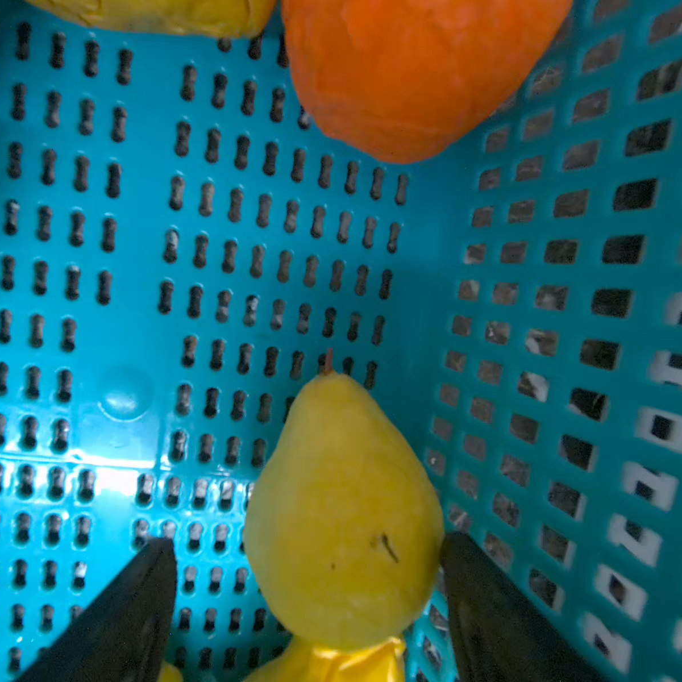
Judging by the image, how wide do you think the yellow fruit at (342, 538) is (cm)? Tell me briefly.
The real-world width of the yellow fruit at (342, 538) is close to 4.8 cm.
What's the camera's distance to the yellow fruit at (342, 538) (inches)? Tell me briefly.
The estimated depth of the yellow fruit at (342, 538) from the camera is 3.4 in.
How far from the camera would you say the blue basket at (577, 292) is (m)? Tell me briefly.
The z-distance from the camera to the blue basket at (577, 292) is 0.088 m.
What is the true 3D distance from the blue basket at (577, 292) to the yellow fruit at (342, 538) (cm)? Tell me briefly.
The distance from the blue basket at (577, 292) to the yellow fruit at (342, 538) is 7.6 cm.
